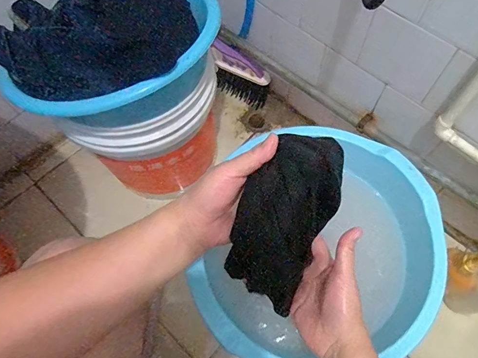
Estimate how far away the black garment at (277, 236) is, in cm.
38.0
